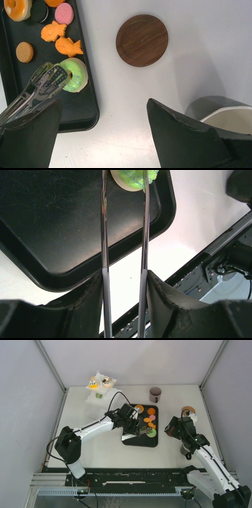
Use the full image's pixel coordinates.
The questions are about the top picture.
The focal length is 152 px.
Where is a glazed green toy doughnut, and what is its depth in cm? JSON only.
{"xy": [78, 78], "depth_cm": 28.3}
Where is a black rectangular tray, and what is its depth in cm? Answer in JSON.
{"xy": [78, 108], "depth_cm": 32.2}
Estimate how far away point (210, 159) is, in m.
0.062
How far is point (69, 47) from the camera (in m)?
0.300
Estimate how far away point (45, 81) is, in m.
0.246
